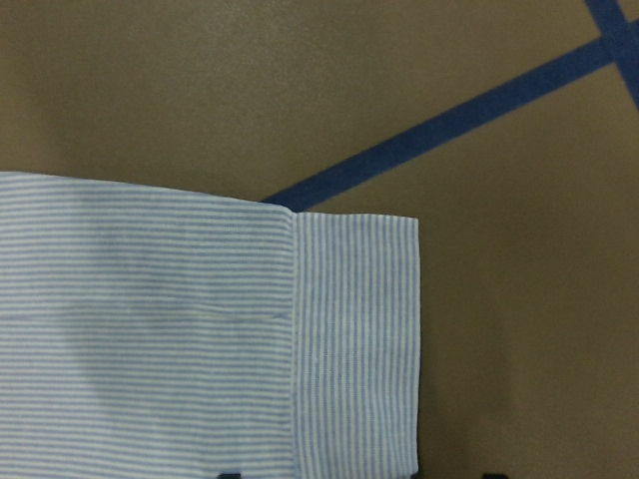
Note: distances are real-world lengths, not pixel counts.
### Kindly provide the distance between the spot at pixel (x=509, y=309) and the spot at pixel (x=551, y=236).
30 mm

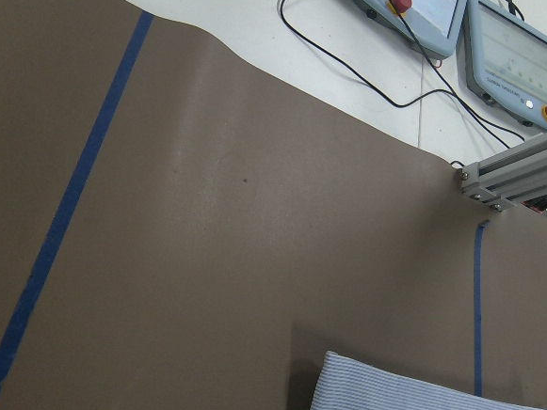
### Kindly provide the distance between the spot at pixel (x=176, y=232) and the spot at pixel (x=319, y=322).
139 mm

